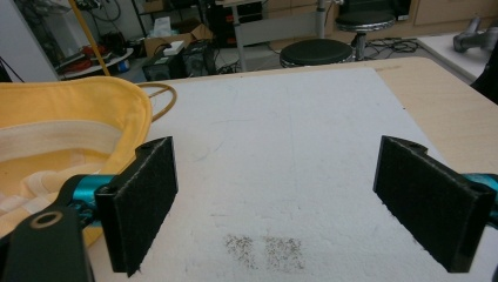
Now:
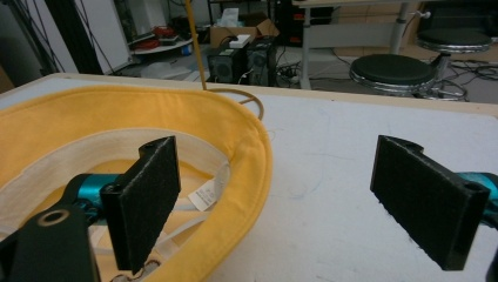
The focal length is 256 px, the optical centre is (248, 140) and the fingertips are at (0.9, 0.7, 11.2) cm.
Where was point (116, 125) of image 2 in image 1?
[3, 123]
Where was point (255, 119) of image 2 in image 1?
[139, 90]
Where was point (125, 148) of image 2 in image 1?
[18, 145]
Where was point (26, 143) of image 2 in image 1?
out of view
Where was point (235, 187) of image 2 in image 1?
[118, 149]
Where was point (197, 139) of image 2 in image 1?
[94, 122]
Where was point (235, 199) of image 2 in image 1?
[116, 157]
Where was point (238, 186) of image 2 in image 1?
[120, 148]
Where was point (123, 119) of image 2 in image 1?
[11, 117]
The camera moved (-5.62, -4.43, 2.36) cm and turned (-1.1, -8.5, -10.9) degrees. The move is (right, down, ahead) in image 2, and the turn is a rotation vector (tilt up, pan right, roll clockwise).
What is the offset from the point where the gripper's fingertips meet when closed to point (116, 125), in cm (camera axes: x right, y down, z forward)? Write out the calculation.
Match in image 1: (3, 123)
Lens distortion: small
Without the rotation = (3, 123) rotated by (1.1, 8.5, 10.9) degrees = (73, 83)
Parallax in x = 73 − 116 = -43 px
Pixels from centre = 73 − 248 = -175 px
Depth = (focal length × move right − pixels from centre × move ahead) ÷ parallax = (256 × (-5.62) − (-175) × 2.36) ÷ (-43) = (-1438.72 − (-413)) ÷ (-43) = -1025.72 ÷ (-43) = 23.9 cm
Right of the camera ≈ -12.4 cm
Down from the camera ≈ -1.5 cm
Offset = (right, down, depth) − fingertips = (-12.4, -1.5, 23.9) − (0.9, 0.7, 11.2) = (-13.3, -2.2, 12.7) cm
Between the fingers? no
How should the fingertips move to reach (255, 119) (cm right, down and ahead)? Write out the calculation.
Match in image 1: (139, 90)
Lens distortion: small
Without the rotation = (139, 90) rotated by (1.1, 8.5, 10.9) degrees = (192, 72)
Parallax in x = 192 − 255 = -63 px
Pixels from centre = 192 − 248 = -56 px
Depth = (focal length × move right − pixels from centre × move ahead) ÷ parallax = (256 × (-5.62) − (-56) × 2.36) ÷ (-63) = (-1438.72 − (-132.16)) ÷ (-63) = -1306.56 ÷ (-63) = 20.7 cm
Right of the camera = (x − centre x) × depth ÷ focal length = (255 − 248) × 20.7 ÷ 256 = 0.6 cm
Down from the camera = (y − centre y) × depth ÷ focal length = (119 − 140) × 20.7 ÷ 256 = -1.7 cm
Offset = (right, down, depth) − fingertips = (0.6, -1.7, 20.7) − (0.9, 0.7, 11.2) = (-0.3, -2.4, 9.5) cm
Between the fingers? no
